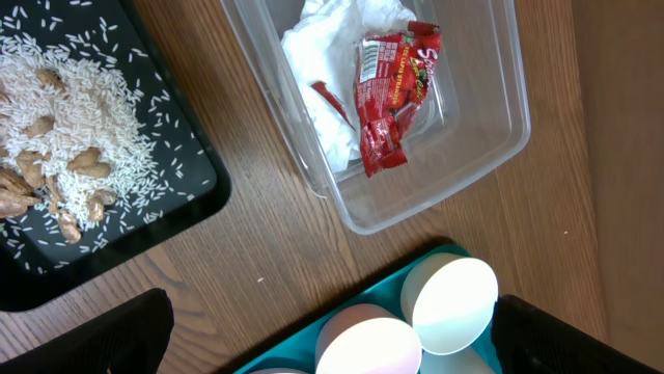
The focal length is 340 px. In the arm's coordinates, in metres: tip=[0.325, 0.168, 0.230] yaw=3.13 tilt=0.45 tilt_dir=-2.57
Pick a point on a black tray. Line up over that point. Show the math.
Black tray: at (63, 266)
Spot straight below the gripper: (236, 172)
Error right in the image ~ -0.142 m
Error up in the image ~ -0.072 m
Image right, in the arm's axes = (cos(yaw), sin(yaw)) = (cos(3.13), sin(3.13)) = (-1.000, 0.012)
Image up, in the arm's axes = (-sin(yaw), cos(yaw)) = (-0.012, -1.000)
Move = error right * image right + error up * image up = -0.142 * (-1.000, 0.012) + (-0.072) * (-0.012, -1.000) = (0.143, 0.070) m
Target = tip + move = (0.325, 0.168) + (0.143, 0.070) = (0.468, 0.238) m
Distance to move = sqrt(0.143**2 + 0.070**2) = 0.159 m
Lined up before the move (within 0.02 m)? 0.159 >= 0.02, so no
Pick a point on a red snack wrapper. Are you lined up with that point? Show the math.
Red snack wrapper: at (397, 56)
Spot straight below the gripper: (236, 172)
Error right in the image ~ 0.124 m
Error up in the image ~ 0.099 m
Image right, in the arm's axes = (cos(yaw), sin(yaw)) = (cos(3.13), sin(3.13)) = (-1.000, 0.012)
Image up, in the arm's axes = (-sin(yaw), cos(yaw)) = (-0.012, -1.000)
Move = error right * image right + error up * image up = 0.124 * (-1.000, 0.012) + 0.099 * (-0.012, -1.000) = (-0.125, -0.098) m
Target = tip + move = (0.325, 0.168) + (-0.125, -0.098) = (0.200, 0.070) m
Distance to move = sqrt((-0.125)**2 + (-0.098)**2) = 0.159 m
Lined up (within 0.02 m)? 0.159 >= 0.02, so no
